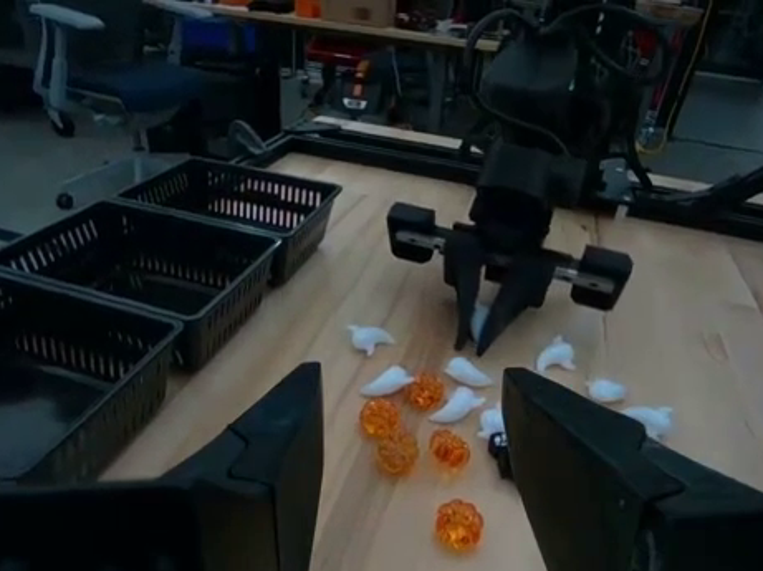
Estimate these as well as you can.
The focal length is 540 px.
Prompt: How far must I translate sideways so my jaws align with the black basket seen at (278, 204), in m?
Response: Left: 0.112 metres

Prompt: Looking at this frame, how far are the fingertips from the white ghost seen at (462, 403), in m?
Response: 0.214 metres

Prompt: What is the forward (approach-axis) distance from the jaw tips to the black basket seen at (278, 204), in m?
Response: 0.384 metres

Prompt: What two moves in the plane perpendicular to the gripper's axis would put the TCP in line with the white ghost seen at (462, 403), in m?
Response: Right: 0.031 metres / down: 0.109 metres

